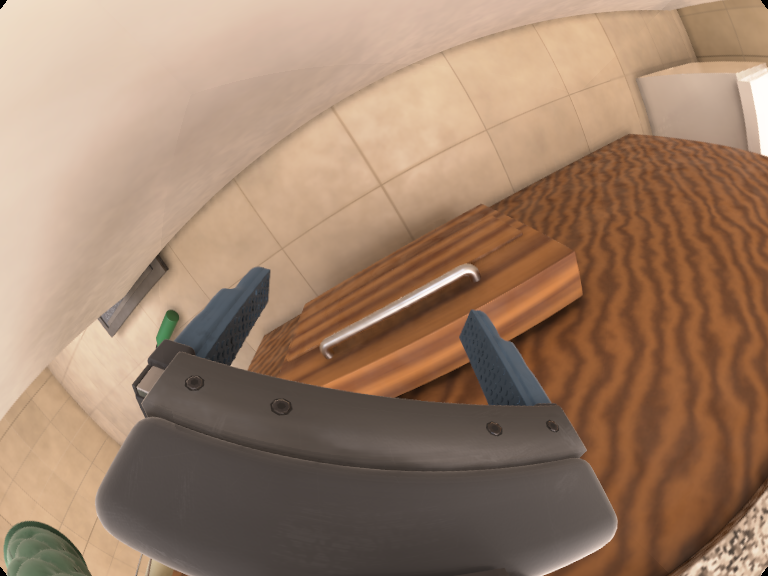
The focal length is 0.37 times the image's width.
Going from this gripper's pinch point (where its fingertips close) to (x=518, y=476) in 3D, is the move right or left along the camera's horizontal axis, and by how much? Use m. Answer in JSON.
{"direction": "right", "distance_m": 0.036}

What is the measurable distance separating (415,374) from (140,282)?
0.98 m

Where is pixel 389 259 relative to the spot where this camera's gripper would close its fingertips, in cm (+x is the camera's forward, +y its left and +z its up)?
(43.5, -1.8, 6.8)

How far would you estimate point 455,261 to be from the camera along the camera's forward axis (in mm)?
416

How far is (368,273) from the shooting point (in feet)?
1.92

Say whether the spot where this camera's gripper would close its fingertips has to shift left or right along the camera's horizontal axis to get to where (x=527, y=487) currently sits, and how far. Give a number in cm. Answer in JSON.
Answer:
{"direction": "right", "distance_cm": 3.8}

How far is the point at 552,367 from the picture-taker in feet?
0.90

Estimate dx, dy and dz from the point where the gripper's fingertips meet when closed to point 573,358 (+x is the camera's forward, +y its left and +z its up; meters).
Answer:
(0.113, -0.220, -0.069)

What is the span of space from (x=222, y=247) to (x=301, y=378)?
1.902 feet

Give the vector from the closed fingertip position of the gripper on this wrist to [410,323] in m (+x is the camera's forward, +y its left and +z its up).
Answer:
(0.207, -0.041, -0.035)

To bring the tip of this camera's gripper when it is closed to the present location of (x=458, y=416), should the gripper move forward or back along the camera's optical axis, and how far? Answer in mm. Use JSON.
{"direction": "back", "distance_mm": 89}

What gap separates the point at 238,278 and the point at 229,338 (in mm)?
814

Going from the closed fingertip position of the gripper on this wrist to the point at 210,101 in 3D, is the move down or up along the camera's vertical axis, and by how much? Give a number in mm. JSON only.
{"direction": "up", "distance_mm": 218}

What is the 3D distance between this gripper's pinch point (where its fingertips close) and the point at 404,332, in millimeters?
205

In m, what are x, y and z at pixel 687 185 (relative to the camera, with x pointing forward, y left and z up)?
(0.310, -0.607, 0.205)

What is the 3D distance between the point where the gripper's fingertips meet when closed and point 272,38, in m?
0.27

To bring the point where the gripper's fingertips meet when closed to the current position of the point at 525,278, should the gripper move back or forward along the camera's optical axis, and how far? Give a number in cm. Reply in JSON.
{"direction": "forward", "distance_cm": 14.9}

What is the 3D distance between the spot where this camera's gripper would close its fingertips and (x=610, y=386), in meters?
0.26

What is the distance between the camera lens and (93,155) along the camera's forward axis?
0.14 m

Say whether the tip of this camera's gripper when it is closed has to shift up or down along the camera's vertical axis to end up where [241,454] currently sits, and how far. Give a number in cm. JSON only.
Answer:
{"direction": "down", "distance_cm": 2.0}
